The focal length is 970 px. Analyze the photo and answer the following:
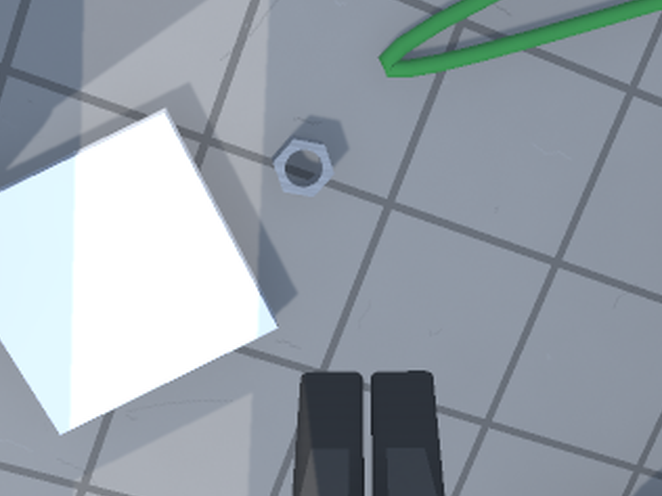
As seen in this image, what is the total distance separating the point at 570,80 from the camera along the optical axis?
239 mm

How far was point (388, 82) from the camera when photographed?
233 millimetres

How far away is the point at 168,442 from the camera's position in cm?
25.2

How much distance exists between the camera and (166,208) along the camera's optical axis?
0.226 m

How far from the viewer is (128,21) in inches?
8.75

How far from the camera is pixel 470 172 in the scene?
24.2 centimetres

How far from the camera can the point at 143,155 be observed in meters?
0.222

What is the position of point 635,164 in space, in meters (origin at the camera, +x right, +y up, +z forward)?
(0.078, 0.022, 0.247)

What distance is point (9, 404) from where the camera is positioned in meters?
0.244

